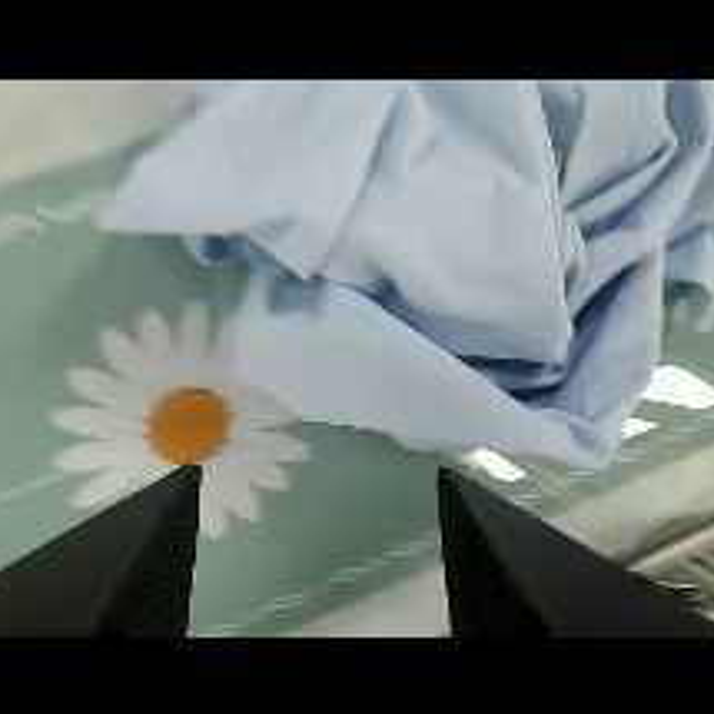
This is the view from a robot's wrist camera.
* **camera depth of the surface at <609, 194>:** 41.8 centimetres
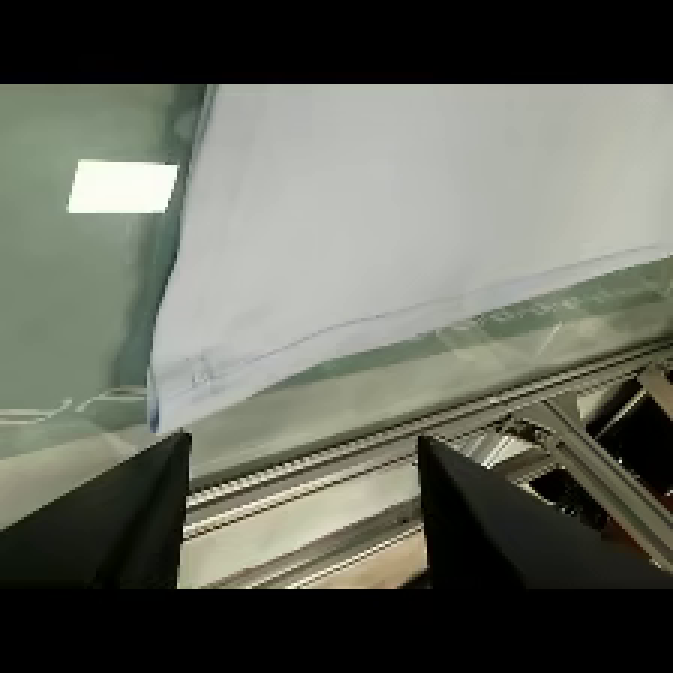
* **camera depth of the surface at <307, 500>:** 39.1 centimetres
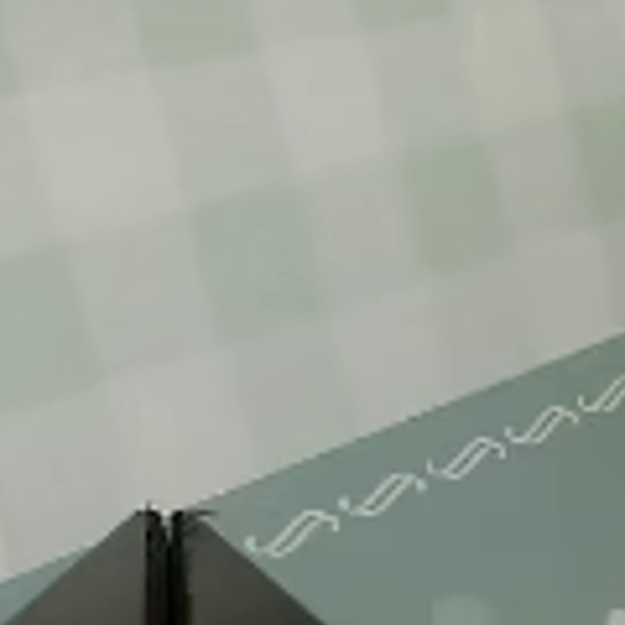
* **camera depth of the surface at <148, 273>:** 33.6 centimetres
